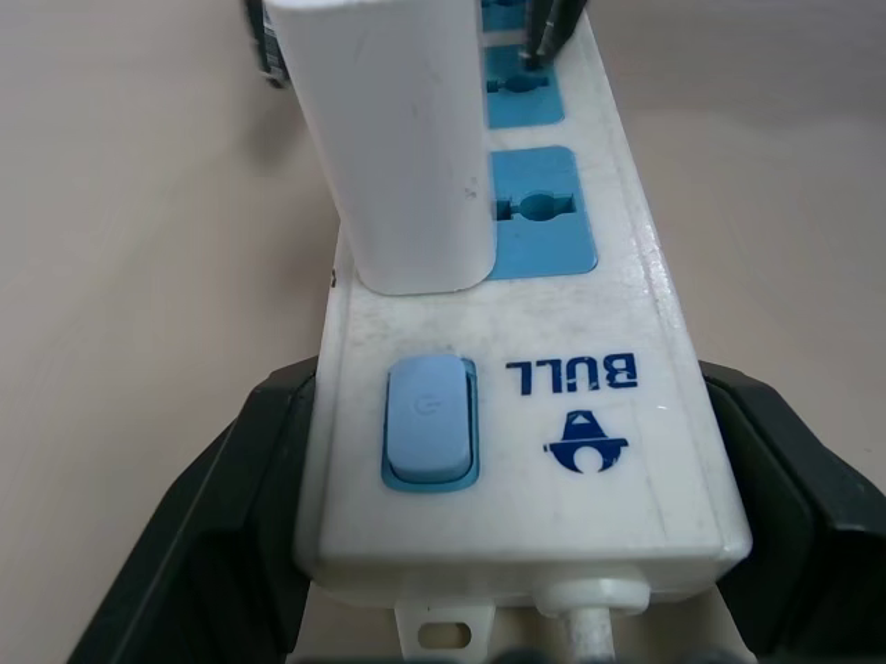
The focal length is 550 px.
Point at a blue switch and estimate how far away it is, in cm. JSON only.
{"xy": [432, 388], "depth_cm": 7.7}
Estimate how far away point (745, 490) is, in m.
0.070
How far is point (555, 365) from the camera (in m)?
0.080
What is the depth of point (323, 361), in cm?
8.6
